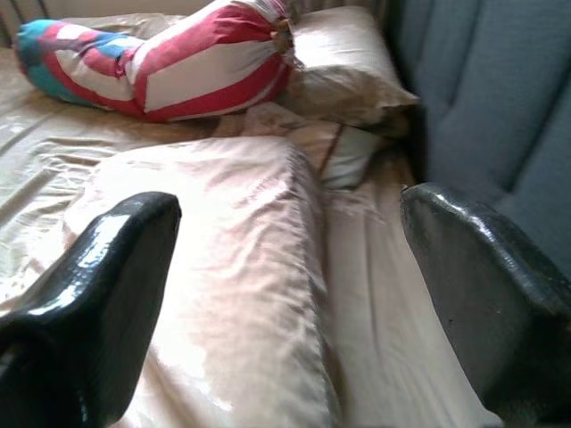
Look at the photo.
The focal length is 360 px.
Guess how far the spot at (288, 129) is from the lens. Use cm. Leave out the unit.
77.2
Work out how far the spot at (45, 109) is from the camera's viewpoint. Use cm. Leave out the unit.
100.2
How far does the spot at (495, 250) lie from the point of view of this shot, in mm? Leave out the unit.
66
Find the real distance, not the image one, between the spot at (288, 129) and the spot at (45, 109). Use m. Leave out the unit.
0.729
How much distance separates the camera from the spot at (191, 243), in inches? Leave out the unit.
17.4
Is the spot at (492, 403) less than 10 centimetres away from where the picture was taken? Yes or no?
Yes.
